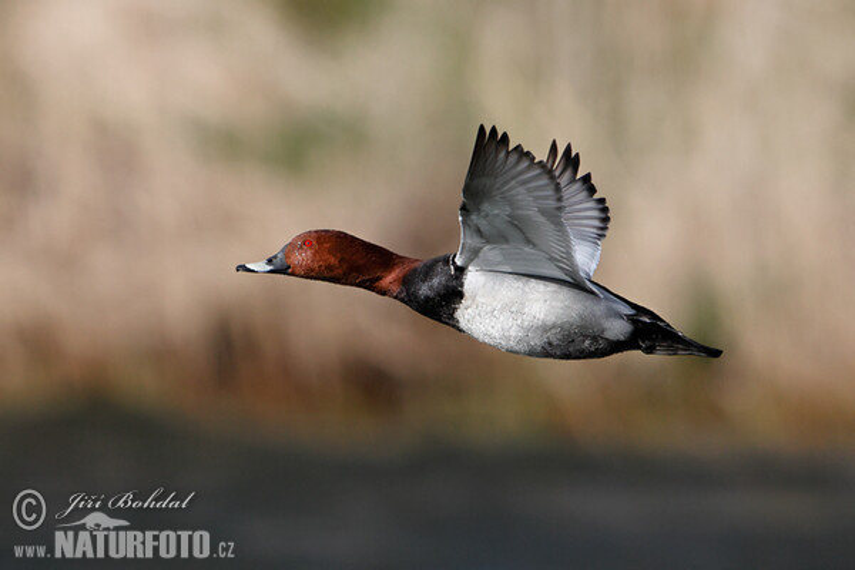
The estimated depth of the duck's body at (506,264) from the camera is 1.51 meters.
The scene depth at the spot at (490,146) is 1.42 meters.
The real-world distance between the duck's body at (506,264) and the spot at (490,146) is approximately 0.14 meters.
A straight line from the spot at (536,224) to the spot at (606,332) would be 0.12 meters long.
The range from the camera to the spot at (536,224) is 1.48 meters.
